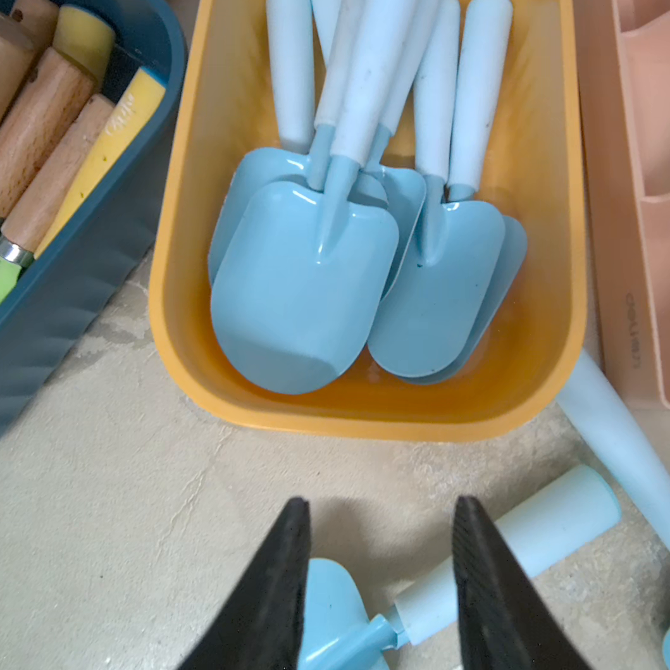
The blue shovel at column 297, row 290, relative to the gripper: left side or right side?

Left.

Give the along-axis distance from the fingertip plane to the blue shovel at column 297, row 290. Don't use digits.

Four inches.

